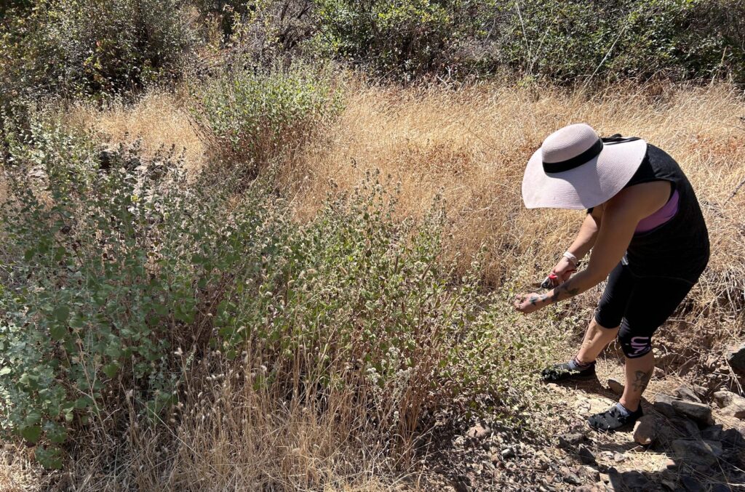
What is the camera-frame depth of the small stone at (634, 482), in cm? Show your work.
Opposite edges: (621, 481), (648, 481)
Actual size across the view ~ 13.3 cm
Size in the image = 648 - 621 = 27 px
Focal length ~ 490 px
Distance from the camera = focal length * actual size / size in the image = 490 * 13.3 / 27 = 241.4 cm
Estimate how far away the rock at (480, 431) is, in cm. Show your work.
Opposite edges: (467, 431), (491, 431)
Actual size across the view ~ 11.7 cm
Size in the image = 491 - 467 = 24 px
Distance from the camera = focal length * actual size / size in the image = 490 * 11.7 / 24 = 238.9 cm
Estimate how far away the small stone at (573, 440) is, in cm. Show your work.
Opposite edges: (558, 445), (588, 439)
Actual size across the view ~ 15.8 cm
Size in the image = sqrt((588 - 558)**2 + (445 - 439)**2) = 31 px
Distance from the camera = focal length * actual size / size in the image = 490 * 15.8 / 31 = 249.7 cm
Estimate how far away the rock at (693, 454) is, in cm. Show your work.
Opposite edges: (670, 446), (721, 454)
Actual size across the view ~ 26.7 cm
Size in the image = sqrt((721 - 670)**2 + (454 - 446)**2) = 52 px
Distance from the camera = focal length * actual size / size in the image = 490 * 26.7 / 52 = 251.6 cm
